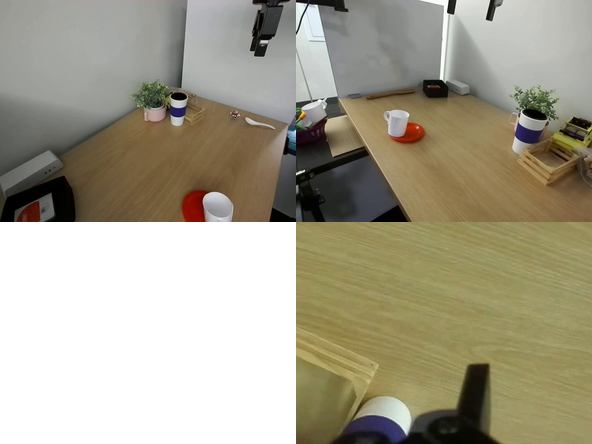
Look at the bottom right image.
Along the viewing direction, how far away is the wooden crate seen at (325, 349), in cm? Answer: about 60.9 cm
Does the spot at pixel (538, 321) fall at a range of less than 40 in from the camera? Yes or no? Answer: yes
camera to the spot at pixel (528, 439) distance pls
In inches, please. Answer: about 25.6 in
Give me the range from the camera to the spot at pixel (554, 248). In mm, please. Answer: about 557 mm
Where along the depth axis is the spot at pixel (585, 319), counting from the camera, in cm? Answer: about 58.3 cm
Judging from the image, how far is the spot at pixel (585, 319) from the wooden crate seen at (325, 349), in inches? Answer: about 12.7 in
